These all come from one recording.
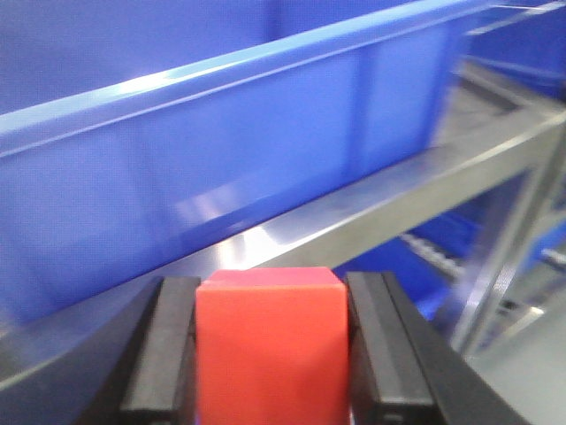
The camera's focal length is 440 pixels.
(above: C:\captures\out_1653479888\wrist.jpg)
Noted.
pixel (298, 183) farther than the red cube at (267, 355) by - 11 inches
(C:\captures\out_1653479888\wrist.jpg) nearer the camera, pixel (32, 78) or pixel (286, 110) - pixel (286, 110)
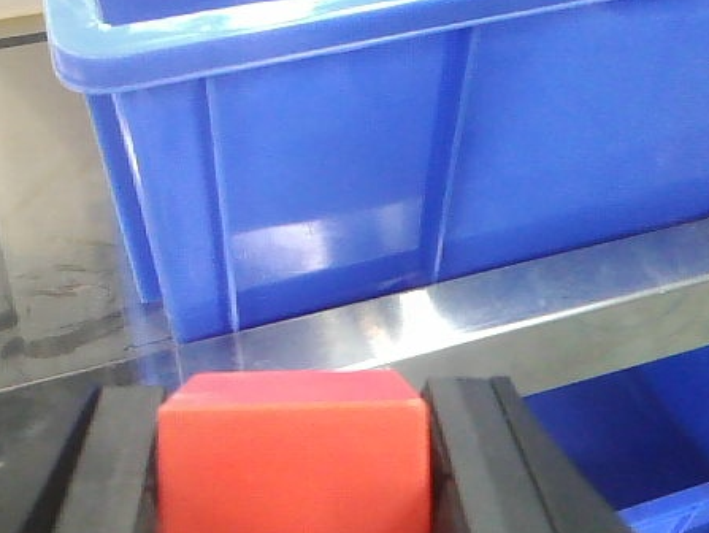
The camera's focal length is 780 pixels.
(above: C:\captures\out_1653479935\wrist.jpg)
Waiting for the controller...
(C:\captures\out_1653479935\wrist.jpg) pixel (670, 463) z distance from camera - 35 inches
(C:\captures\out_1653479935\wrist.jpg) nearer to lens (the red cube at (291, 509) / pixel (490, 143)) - the red cube at (291, 509)
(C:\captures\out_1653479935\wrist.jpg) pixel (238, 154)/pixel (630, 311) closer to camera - pixel (238, 154)
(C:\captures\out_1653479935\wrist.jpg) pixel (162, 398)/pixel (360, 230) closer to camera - pixel (162, 398)
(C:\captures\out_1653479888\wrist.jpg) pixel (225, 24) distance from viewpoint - 24 inches
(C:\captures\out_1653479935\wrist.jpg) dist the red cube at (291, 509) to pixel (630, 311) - 12 inches
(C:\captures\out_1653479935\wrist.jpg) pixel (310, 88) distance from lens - 11 inches
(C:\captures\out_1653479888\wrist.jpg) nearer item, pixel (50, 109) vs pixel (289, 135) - pixel (50, 109)
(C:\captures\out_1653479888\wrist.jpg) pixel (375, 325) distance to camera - 4 inches
